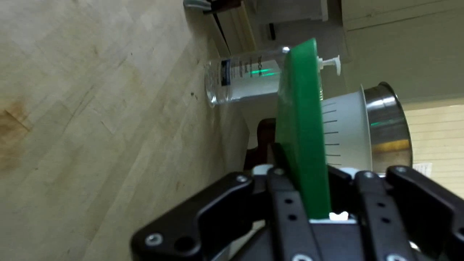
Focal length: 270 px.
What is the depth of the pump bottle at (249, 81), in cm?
54.6
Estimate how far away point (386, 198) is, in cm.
9.7
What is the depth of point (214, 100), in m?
0.568
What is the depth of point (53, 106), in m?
0.242
